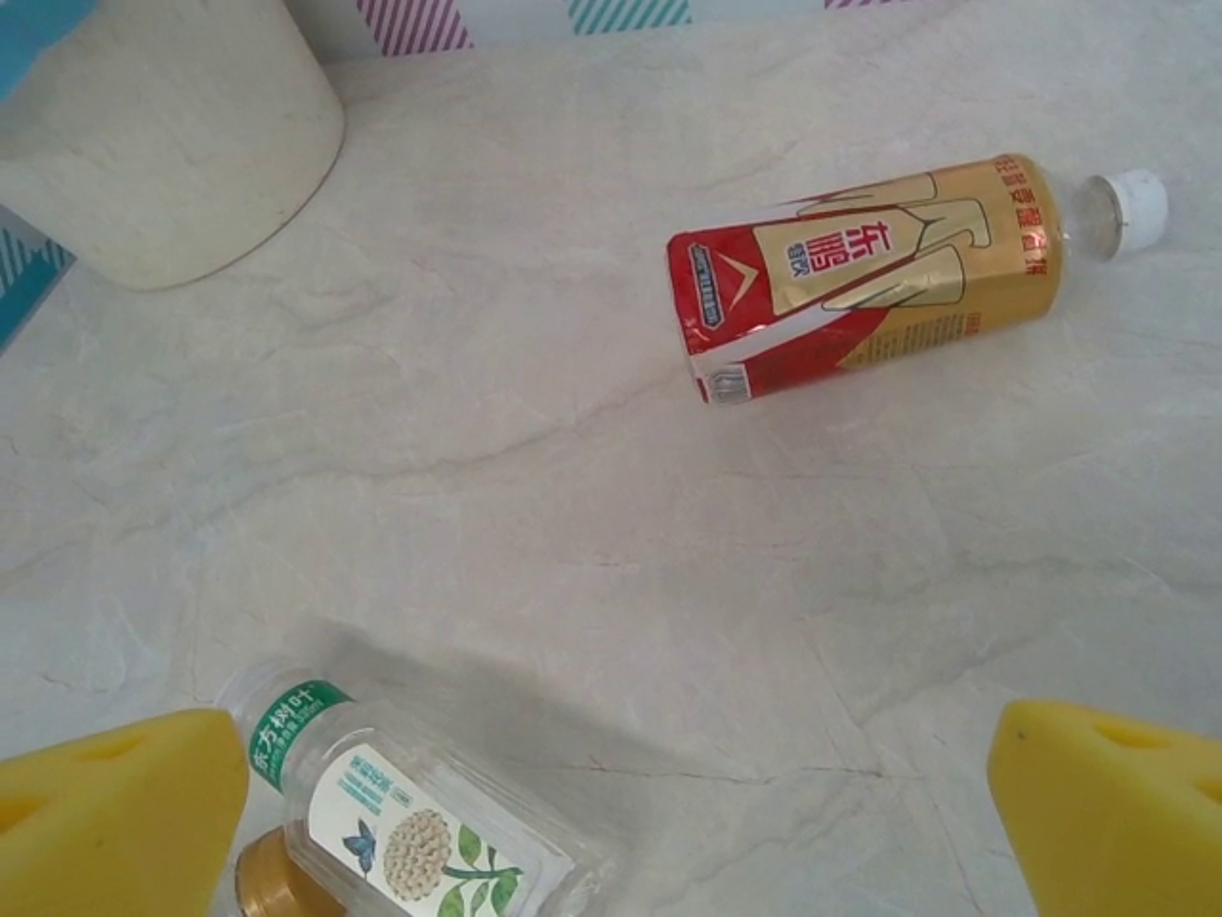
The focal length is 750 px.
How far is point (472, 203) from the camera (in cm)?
46.3
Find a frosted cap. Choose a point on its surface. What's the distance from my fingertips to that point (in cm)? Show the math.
Where the fingertips would meet: pixel (613, 744), depth ≈ 9.3 cm
Frosted cap: pixel (1138, 195), depth ≈ 27.1 cm
Ahead = object depth − fingertip depth = 27.1 − 9.3 = 17.8 cm
Right of the fingertips ≈ 19.5 cm
Down from the fingertips ≈ -13.2 cm
Total distance = √(ahead² + right² + down²) = √(17.8² + 19.5² + (-13.2)²) = 29.5 cm
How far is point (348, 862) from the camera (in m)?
0.227
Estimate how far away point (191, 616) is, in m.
0.369
